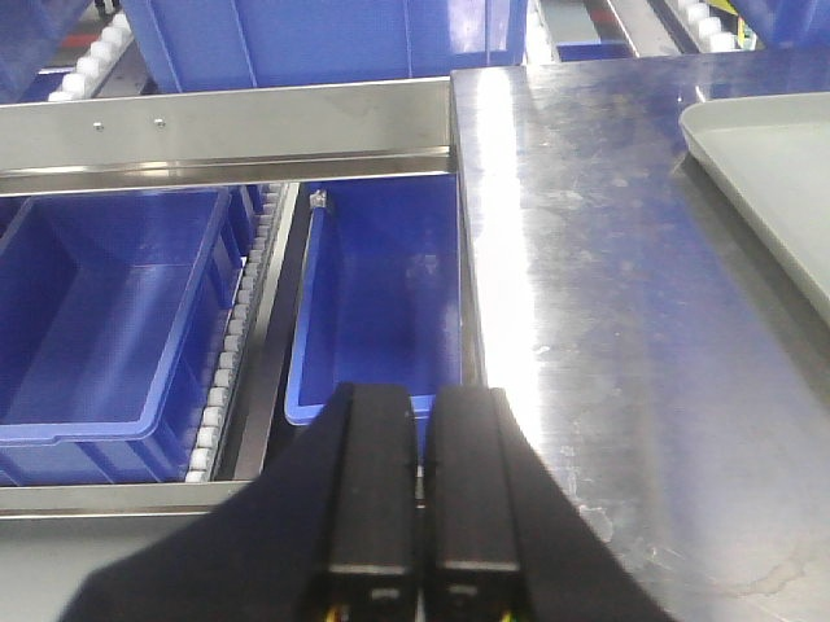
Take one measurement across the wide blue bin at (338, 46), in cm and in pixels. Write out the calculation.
Real size ≈ 31.3 cm
Edge pixels: (139, 46), (523, 46)
Size in the image = 523 - 139 = 384 px
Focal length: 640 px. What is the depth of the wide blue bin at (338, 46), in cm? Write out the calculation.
Distance from the camera = focal length × real size / size in the image = 640 × 31.3 / 384 = 52.2 cm
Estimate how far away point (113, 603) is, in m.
0.06
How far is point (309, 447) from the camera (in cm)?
9.6
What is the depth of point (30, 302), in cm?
101.3
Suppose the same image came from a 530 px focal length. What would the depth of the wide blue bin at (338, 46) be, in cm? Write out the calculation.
Distance from the camera = focal length × real size / size in the image = 530 × 31.3 / 384 = 43.2 cm
